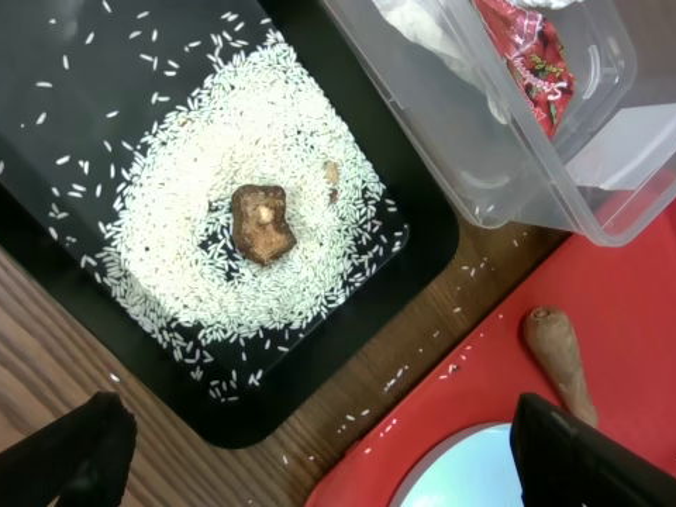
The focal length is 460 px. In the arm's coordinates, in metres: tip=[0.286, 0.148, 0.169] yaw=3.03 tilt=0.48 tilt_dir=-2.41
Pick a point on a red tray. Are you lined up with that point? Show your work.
Red tray: pixel (640, 293)
Where the gripper would land: (219, 282)
Gap right in the image ≈ 0.352 m
Gap up in the image ≈ -0.027 m
Image right, in the arm's axes = (cos(yaw), sin(yaw)) = (cos(3.03), sin(3.03)) = (-0.994, 0.111)
Image up, in the arm's axes = (-sin(yaw), cos(yaw)) = (-0.111, -0.994)
Move = gap right × image right + gap up × image up = 0.352 × (-0.994, 0.111) + (-0.027) × (-0.111, -0.994) = (-0.347, 0.066) m
New position = tip + move = (0.286, 0.148) + (-0.347, 0.066) = (-0.061, 0.214) m
Length of the move = √((-0.347)² + 0.066²) = 0.353 m
Lined up (within 0.02 m)? 0.353 ≥ 0.02, so no
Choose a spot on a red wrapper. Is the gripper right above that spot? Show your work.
Red wrapper: pixel (521, 30)
Where the gripper would land: (219, 282)
Gap right in the image ≈ 0.179 m
Gap up in the image ≈ 0.152 m
Image right, in the arm's axes = (cos(yaw), sin(yaw)) = (cos(3.03), sin(3.03)) = (-0.994, 0.111)
Image up, in the arm's axes = (-sin(yaw), cos(yaw)) = (-0.111, -0.994)
Move = gap right × image right + gap up × image up = 0.179 × (-0.994, 0.111) + 0.152 × (-0.111, -0.994) = (-0.195, -0.131) m
New position = tip + move = (0.286, 0.148) + (-0.195, -0.131) = (0.091, 0.017) m
Length of the move = √((-0.195)² + (-0.131)²) = 0.235 m
Lined up (within 0.02 m)? 0.235 ≥ 0.02, so no
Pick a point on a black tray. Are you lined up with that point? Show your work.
Black tray: pixel (235, 423)
Where the gripper would land: (219, 282)
Gap right in the image ≈ 0.006 m
Gap up in the image ≈ -0.080 m
Image right, in the arm's axes = (cos(yaw), sin(yaw)) = (cos(3.03), sin(3.03)) = (-0.994, 0.111)
Image up, in the arm's axes = (-sin(yaw), cos(yaw)) = (-0.111, -0.994)
Move = gap right × image right + gap up × image up = 0.006 × (-0.994, 0.111) + (-0.080) × (-0.111, -0.994) = (0.003, 0.080) m
New position = tip + move = (0.286, 0.148) + (0.003, 0.080) = (0.289, 0.228) m
Length of the move = √(0.003² + 0.080²) = 0.080 m
Lined up (within 0.02 m)? 0.080 ≥ 0.02, so no
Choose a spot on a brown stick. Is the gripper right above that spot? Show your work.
Brown stick: pixel (549, 333)
Where the gripper would land: (219, 282)
Gap right in the image ≈ 0.224 m
Gap up in the image ≈ -0.043 m
Image right, in the arm's axes = (cos(yaw), sin(yaw)) = (cos(3.03), sin(3.03)) = (-0.994, 0.111)
Image up, in the arm's axes = (-sin(yaw), cos(yaw)) = (-0.111, -0.994)
Move = gap right × image right + gap up × image up = 0.224 × (-0.994, 0.111) + (-0.043) × (-0.111, -0.994) = (-0.218, 0.068) m
New position = tip + move = (0.286, 0.148) + (-0.218, 0.068) = (0.068, 0.216) m
Length of the move = √((-0.218)² + 0.068²) = 0.228 m
Lined up (within 0.02 m)? 0.228 ≥ 0.02, so no
